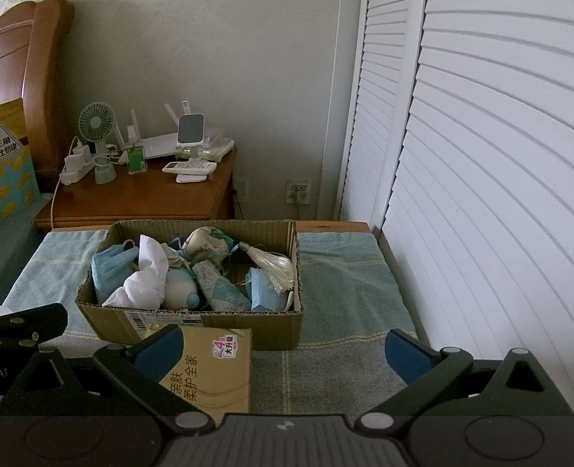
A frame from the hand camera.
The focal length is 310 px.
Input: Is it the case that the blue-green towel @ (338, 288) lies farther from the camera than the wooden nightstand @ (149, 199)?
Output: No.
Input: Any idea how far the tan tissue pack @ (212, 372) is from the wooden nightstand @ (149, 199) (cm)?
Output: 53.0 cm.
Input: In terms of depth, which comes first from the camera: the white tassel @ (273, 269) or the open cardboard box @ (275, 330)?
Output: The open cardboard box.
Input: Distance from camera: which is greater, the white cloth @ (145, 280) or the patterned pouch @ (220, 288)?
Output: The patterned pouch.
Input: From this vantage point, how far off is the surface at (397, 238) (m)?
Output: 0.448 m.
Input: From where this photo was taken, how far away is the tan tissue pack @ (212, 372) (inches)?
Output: 8.6 in.
